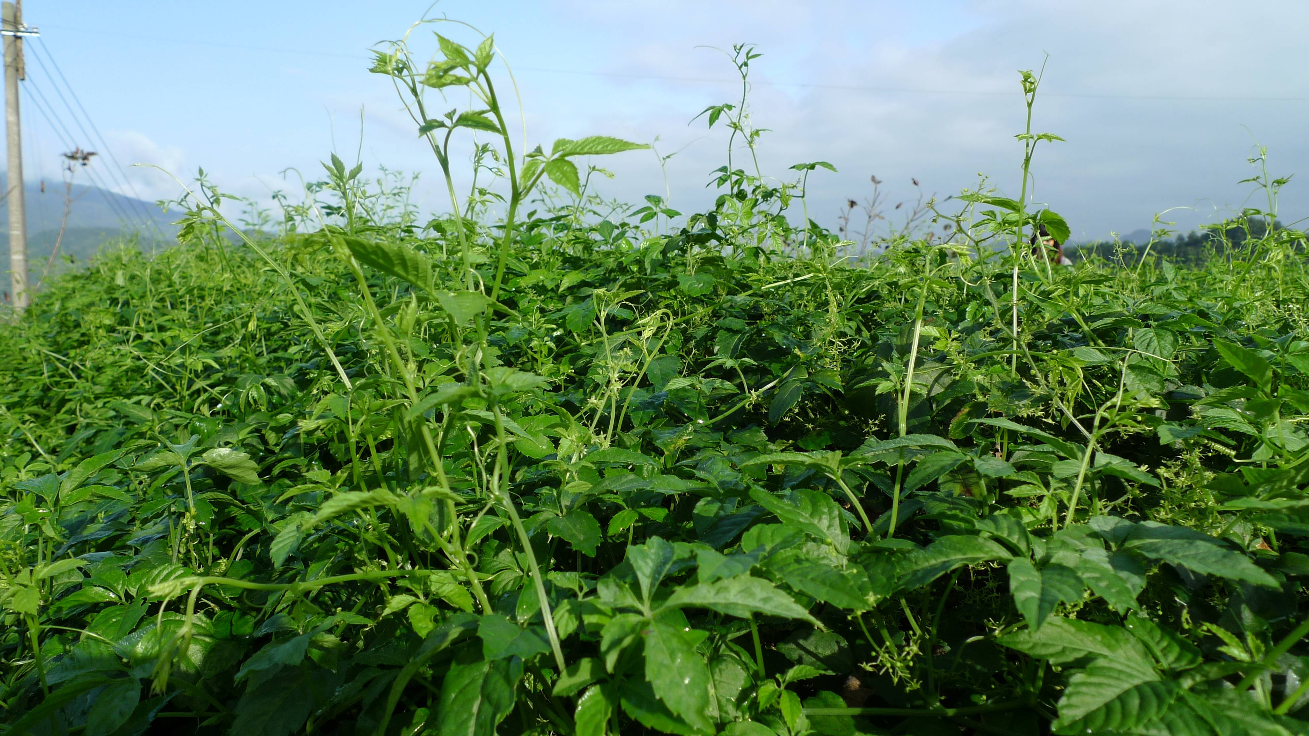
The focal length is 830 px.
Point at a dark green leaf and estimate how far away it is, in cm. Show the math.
Location: (740, 598)
Edge pixels: (673, 592), (816, 621)
Span in the image = sqrt((816 - 673)^2 + (621 - 592)^2) = 146 px
True span ≈ 6.6 cm
Depth = focal length * true span / span in the image = 830 * 6.6 / 146 = 37.5 cm
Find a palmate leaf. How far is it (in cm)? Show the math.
Location: (1194, 553)
Edge pixels: (1127, 532), (1279, 584)
Span in the image = sqrt((1279 - 1127)^2 + (584 - 532)^2) = 161 px
True span ≈ 7.4 cm
Depth = focal length * true span / span in the image = 830 * 7.4 / 161 = 38.1 cm
